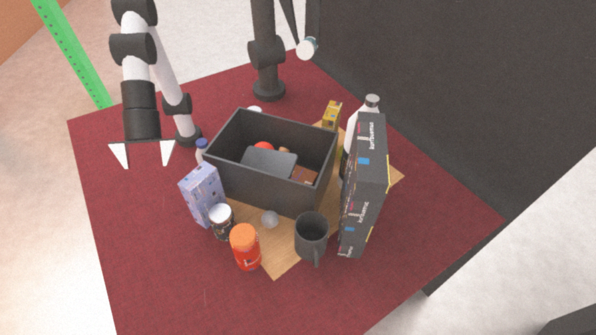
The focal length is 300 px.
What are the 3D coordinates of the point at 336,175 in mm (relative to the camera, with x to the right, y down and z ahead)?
(118, 26, 928)

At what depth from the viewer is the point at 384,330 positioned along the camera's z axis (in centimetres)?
135.1

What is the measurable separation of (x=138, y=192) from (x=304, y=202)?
0.503 m

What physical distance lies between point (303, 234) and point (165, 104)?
543 mm

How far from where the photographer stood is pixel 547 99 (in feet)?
2.246

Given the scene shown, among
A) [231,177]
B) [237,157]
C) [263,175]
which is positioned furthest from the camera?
[237,157]

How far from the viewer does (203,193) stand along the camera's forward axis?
2.350ft

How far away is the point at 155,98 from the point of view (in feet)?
2.129

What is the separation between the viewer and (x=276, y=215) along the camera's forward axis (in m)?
0.791

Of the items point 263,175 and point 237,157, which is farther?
point 237,157

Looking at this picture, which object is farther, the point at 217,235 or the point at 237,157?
the point at 237,157

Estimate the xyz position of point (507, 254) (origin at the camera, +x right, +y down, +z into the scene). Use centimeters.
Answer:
(110.8, 45.8, 159.2)

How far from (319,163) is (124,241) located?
57.0 centimetres

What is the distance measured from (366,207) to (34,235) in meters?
1.889

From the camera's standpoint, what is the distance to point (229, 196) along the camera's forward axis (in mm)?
859

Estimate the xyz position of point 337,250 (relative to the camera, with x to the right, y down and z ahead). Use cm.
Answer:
(10.0, 21.1, 76.1)

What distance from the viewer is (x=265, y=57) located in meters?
1.019

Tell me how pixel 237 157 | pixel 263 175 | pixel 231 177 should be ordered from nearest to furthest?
pixel 263 175
pixel 231 177
pixel 237 157

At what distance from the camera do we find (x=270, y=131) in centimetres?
89.0

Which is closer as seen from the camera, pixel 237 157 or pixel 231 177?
pixel 231 177

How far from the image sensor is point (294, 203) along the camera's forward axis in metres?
0.761

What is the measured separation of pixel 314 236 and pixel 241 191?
0.228 m

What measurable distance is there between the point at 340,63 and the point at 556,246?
1531mm
